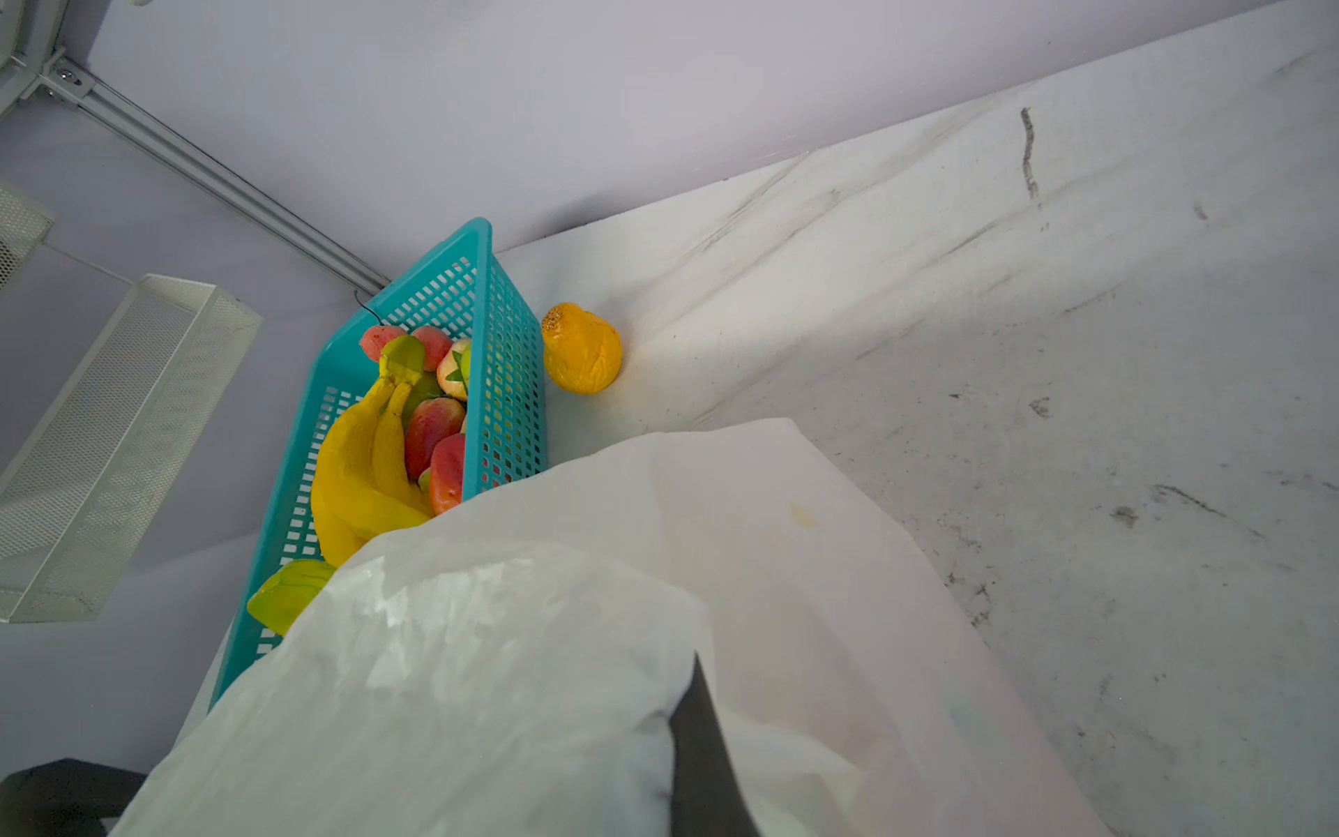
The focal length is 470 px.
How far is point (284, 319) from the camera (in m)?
0.689
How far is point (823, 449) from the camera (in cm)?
28.5
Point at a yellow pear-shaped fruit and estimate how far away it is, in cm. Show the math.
Position in the image: (583, 344)
Opposite edges: (579, 308), (586, 394)
Size in pixels = sqrt((586 - 579)^2 + (394 - 308)^2) = 86 px
Actual size ≈ 6.5 cm
Distance = focal length * actual size / size in pixels = 470 * 6.5 / 86 = 35.5 cm
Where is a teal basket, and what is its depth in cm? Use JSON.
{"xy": [457, 294], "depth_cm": 46.6}
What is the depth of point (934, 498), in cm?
24.5
